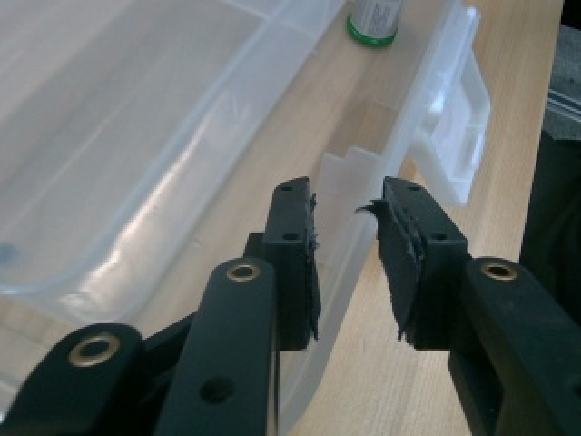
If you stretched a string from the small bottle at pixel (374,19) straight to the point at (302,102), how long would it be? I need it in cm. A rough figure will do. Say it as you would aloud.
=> eight centimetres
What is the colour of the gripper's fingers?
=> Black
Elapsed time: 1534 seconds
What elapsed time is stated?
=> 1534 seconds
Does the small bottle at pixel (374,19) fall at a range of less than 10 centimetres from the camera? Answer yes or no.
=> no
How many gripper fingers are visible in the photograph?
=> There are two gripper fingers visible.
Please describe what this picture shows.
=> The picture shows a black two-fingered gripper positioned around the edge of a translucent plastic piece, beside a clear plastic container and a small cylindrical object with a green base on a light wooden surface.
